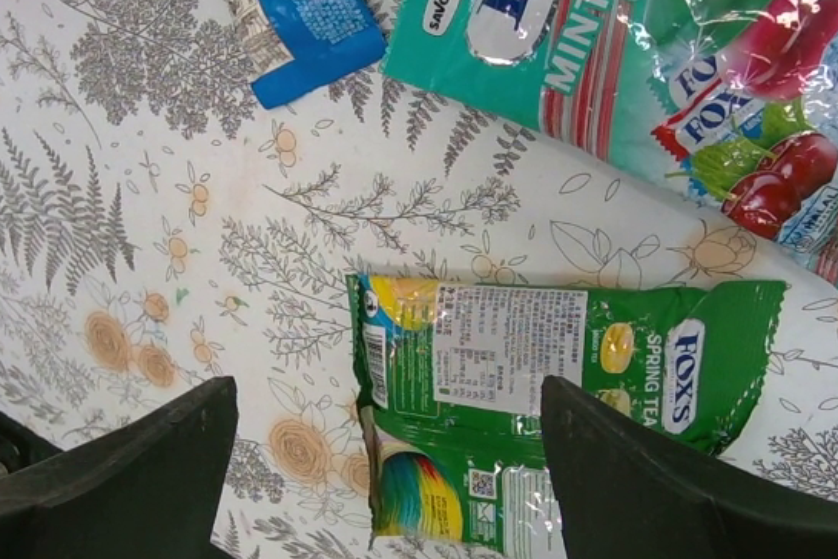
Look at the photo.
Operator: Gripper aimed at the blue candy bag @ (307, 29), within 18 millimeters? Return a boolean.
Robot: false
Operator: How far in front of the tool tip does the blue candy bag sit along the approach axis, ignoring sideways offset?
Robot: 154 millimeters more.
